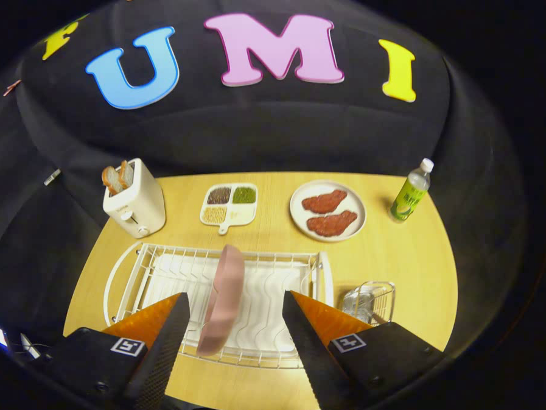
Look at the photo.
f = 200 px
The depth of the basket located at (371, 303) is 0.33 metres.
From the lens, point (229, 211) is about 0.53 metres away.
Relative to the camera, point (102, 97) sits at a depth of 0.38 metres.
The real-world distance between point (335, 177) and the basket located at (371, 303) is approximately 0.44 metres.
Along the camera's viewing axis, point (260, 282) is 0.38 metres out.
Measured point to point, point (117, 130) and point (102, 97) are 0.17 metres apart.
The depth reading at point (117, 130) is 0.51 metres.
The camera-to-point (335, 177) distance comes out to 0.63 metres.
